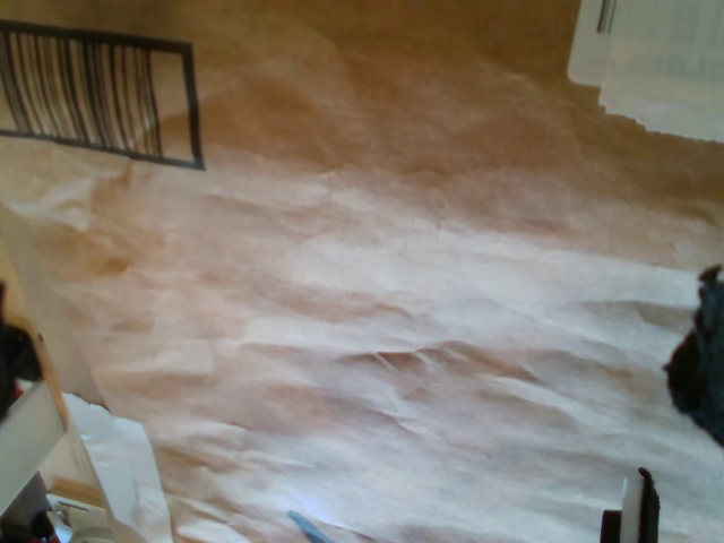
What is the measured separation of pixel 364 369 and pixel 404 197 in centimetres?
10.2

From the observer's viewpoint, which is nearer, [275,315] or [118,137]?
[118,137]

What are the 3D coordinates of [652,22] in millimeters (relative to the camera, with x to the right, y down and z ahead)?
(67, -58, 158)

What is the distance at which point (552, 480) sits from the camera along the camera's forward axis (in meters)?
0.293

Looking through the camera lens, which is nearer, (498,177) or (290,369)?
(498,177)

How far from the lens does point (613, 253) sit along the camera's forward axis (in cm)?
20.3

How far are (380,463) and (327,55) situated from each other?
0.203 m

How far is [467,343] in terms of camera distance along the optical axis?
256 mm

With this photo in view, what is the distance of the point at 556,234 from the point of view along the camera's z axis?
0.201 metres

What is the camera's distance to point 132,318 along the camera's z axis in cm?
29.4

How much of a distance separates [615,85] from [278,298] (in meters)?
0.143

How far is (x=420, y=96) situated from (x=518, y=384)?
0.130 metres

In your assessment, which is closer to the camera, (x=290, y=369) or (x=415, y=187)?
(x=415, y=187)

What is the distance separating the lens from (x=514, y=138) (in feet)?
0.592

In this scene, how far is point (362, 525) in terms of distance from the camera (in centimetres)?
35.8

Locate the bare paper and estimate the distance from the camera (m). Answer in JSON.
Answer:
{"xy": [396, 338], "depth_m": 0.264}

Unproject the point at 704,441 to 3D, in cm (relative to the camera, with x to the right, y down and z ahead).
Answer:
(12.7, 6.1, 25.6)

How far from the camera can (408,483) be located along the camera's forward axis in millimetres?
324
